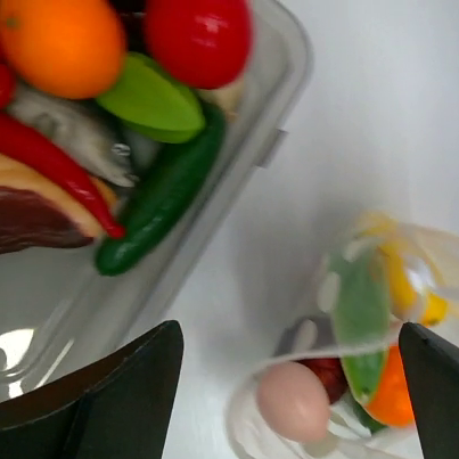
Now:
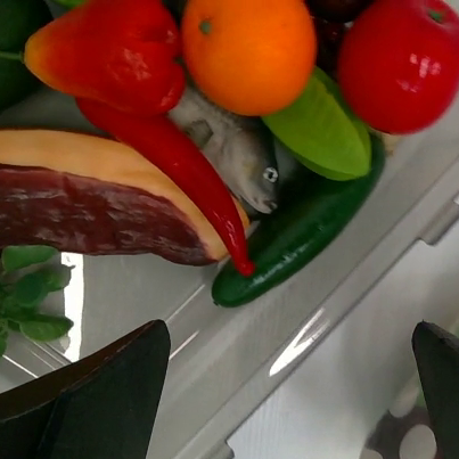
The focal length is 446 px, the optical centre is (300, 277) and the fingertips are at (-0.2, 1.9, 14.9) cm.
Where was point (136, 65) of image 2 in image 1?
out of view
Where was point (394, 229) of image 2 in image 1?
[232, 166]
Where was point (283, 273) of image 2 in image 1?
[156, 233]
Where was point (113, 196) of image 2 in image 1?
out of view
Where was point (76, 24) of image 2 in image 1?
out of view
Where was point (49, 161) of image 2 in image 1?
out of view
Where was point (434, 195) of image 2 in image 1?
[262, 129]
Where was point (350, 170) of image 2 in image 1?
[186, 128]
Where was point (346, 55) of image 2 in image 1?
[149, 32]
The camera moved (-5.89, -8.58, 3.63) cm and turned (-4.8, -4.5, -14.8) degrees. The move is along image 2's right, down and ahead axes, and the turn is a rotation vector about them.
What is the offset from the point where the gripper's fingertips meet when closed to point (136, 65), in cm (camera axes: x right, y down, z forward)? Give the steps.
Match in image 1: out of view, so can't triangulate
Estimated depth ~ 21.9 cm
Right of the camera = (x - centre x) * depth / focal length = (136 - 300) * 21.9 / 446 = -8.1 cm
Down from the camera = (y - centre y) * depth / focal length = (65 - 277) * 21.9 / 446 = -10.4 cm
From the fingertips = (right, down, depth) - fingertips = (-8.1, -10.4, 21.9) - (-0.2, 1.9, 14.9) = (-7.9, -12.3, 7.0) cm
Between the fingers? no
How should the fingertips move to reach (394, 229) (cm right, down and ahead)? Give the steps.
Match in image 1: (232, 166)
Lens distortion: small
Without the rotation = (232, 166) rotated by (4.8, 4.5, 14.8) degrees = (302, 117)
Shift in y = 117 - 229 = -112 px
Pixels from centre = 117 - 277 = -160 px
Depth = (focal length * move down - pixels from centre * move ahead) / shift = (446 * (-8.58) - (-160) * 3.63) / (-112) = (-3826.68 - (-580.8)) / (-112) = -3245.88 / (-112) = 29.0 cm
Right of the camera = (x - centre x) * depth / focal length = (394 - 300) * 29.0 / 446 = 6.1 cm
Down from the camera = (y - centre y) * depth / focal length = (229 - 277) * 29.0 / 446 = -3.1 cm
From the fingertips = (right, down, depth) - fingertips = (6.1, -3.1, 29.0) - (-0.2, 1.9, 14.9) = (6.3, -5.0, 14.1) cm
Between the fingers? no
